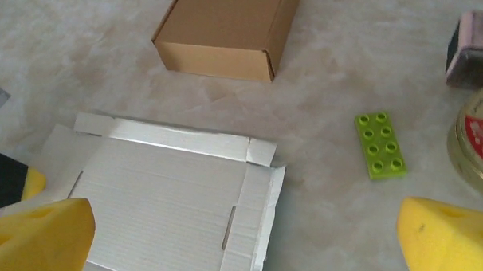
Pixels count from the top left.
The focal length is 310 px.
The side of the image the small green brick at (379, 145) must move toward to reach the closed brown box at (228, 17) is the left.
In the image, the sideways direction away from the round tin at (476, 149) for the gripper is left.
depth from camera, the closed brown box at (228, 17) vs the round tin at (476, 149): farther
the on-screen vertical direction for getting the round tin at (476, 149) to the closed brown box at (228, 17) is up
Looking at the image, the closed brown box at (228, 17) is positioned relative to the small green brick at (379, 145) in this vertical direction: up.
